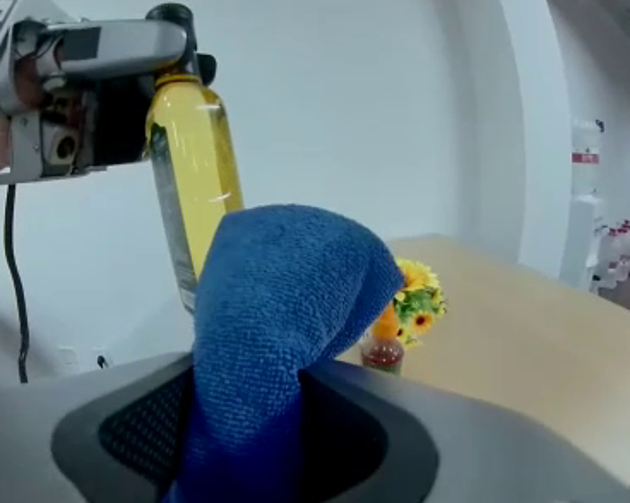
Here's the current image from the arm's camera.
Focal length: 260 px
### What's nearer the camera in this picture, the spot at pixel column 413, row 38 or the spot at pixel column 41, row 266?
(A) the spot at pixel column 41, row 266
(B) the spot at pixel column 413, row 38
(A)

### What's nearer the camera in this picture, the spot at pixel column 262, row 166 or the spot at pixel column 166, row 142?
(A) the spot at pixel column 166, row 142
(B) the spot at pixel column 262, row 166
(A)

### What's nearer the camera in this picture, the spot at pixel column 170, row 14 or the spot at pixel column 358, row 214?
(A) the spot at pixel column 358, row 214
(B) the spot at pixel column 170, row 14
(B)

